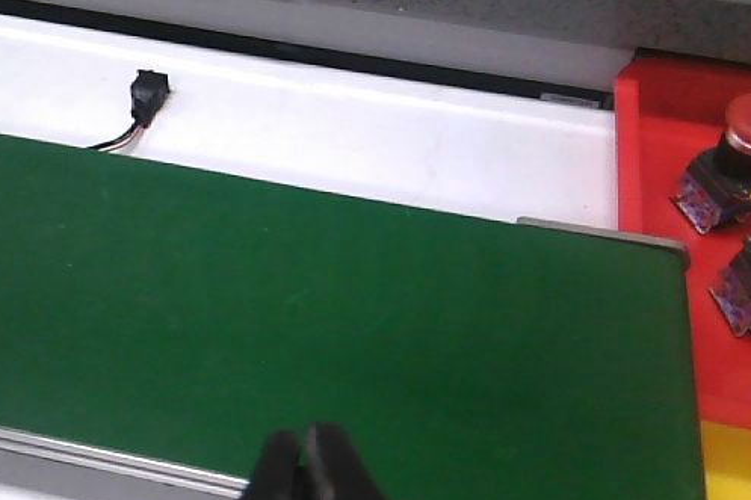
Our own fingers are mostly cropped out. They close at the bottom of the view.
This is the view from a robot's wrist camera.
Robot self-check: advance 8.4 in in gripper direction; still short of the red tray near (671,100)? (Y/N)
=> Y.
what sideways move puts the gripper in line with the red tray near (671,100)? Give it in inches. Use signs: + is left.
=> -9
